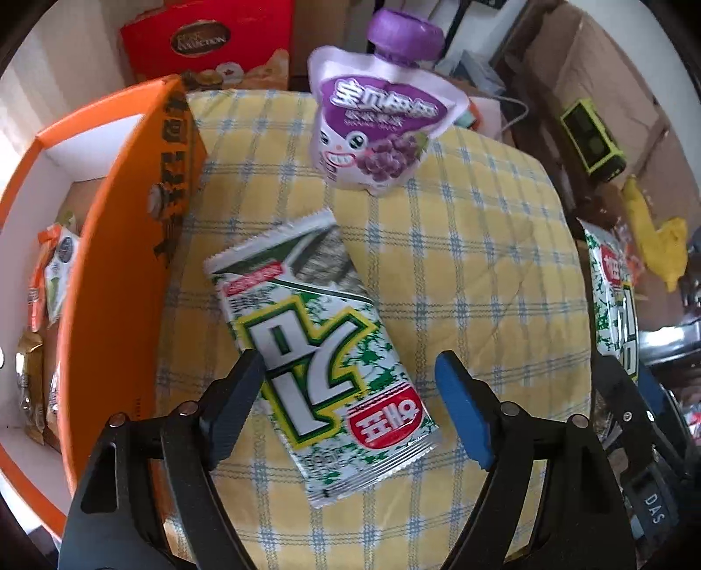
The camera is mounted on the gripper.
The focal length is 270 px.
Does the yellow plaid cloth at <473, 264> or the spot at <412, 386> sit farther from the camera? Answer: The yellow plaid cloth at <473, 264>
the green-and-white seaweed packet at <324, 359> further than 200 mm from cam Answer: No
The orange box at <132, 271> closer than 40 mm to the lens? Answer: No
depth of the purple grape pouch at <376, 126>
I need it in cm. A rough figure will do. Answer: 13 cm
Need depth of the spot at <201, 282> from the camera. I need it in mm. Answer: 138 mm
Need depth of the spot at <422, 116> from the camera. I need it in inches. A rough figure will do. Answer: 4 in
